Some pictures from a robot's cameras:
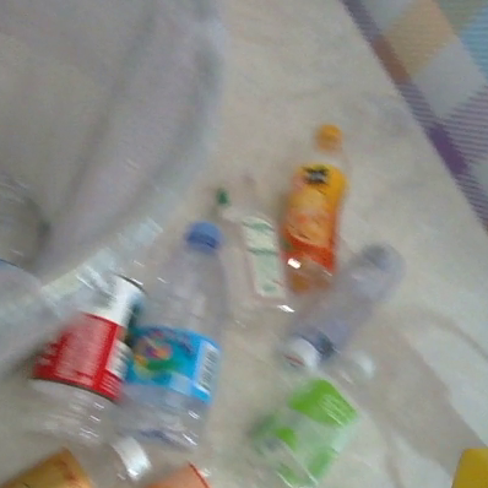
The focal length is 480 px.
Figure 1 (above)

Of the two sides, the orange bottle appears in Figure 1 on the right.
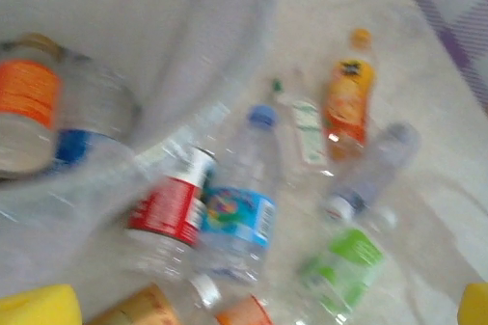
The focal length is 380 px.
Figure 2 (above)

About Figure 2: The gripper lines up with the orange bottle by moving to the right.
